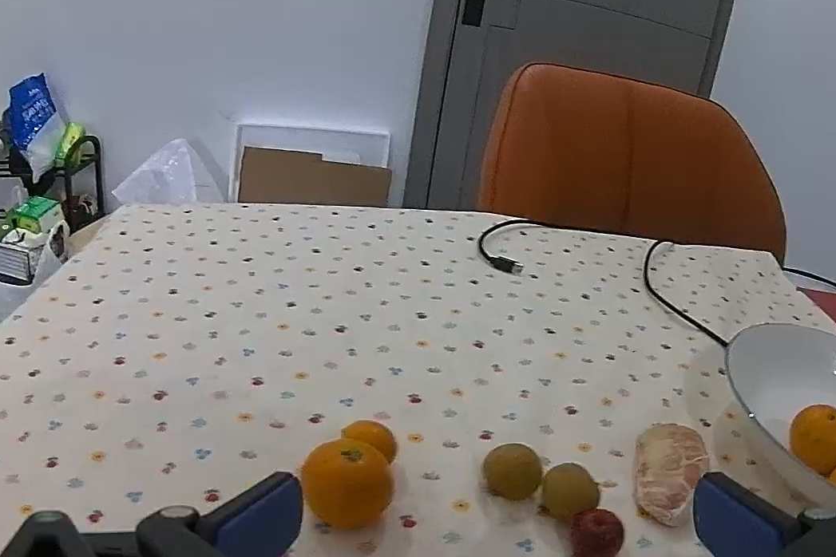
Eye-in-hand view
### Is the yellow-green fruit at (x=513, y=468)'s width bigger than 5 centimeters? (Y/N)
N

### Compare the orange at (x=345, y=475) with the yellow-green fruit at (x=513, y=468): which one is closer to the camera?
orange

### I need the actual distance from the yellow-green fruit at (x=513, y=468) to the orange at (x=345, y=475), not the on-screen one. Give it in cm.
7.6

